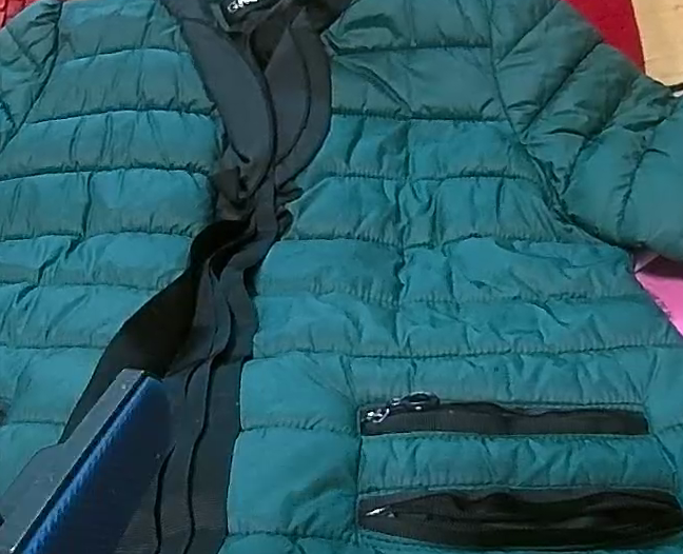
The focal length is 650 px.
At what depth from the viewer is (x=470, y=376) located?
0.847 feet

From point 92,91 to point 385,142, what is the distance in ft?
0.704

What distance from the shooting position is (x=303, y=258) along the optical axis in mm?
338

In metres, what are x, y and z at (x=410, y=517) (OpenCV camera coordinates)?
(0.021, 0.081, 0.206)

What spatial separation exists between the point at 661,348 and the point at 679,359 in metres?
0.011

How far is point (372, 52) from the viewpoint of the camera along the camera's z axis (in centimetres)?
42.2

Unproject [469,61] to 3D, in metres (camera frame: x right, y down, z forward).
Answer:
(0.084, -0.143, 0.410)

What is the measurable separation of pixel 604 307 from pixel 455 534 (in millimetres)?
148

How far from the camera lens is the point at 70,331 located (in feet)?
0.980

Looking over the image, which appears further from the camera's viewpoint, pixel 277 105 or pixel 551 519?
pixel 277 105

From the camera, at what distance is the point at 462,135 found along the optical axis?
1.308 feet

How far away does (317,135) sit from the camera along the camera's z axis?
1.301ft

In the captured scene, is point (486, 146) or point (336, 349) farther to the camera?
point (486, 146)

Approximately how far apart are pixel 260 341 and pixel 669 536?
18.4cm

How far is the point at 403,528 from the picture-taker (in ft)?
0.664

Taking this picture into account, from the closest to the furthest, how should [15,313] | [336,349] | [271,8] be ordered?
[336,349]
[15,313]
[271,8]

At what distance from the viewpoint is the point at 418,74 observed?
41.4 cm

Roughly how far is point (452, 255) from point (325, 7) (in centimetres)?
20.6

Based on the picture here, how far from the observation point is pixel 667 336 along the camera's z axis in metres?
0.275

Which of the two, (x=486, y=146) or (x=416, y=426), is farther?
(x=486, y=146)

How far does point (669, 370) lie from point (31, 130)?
1.388ft

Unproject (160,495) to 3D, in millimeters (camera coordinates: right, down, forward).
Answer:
(-66, 80, 220)

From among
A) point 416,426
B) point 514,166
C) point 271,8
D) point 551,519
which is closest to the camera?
point 551,519
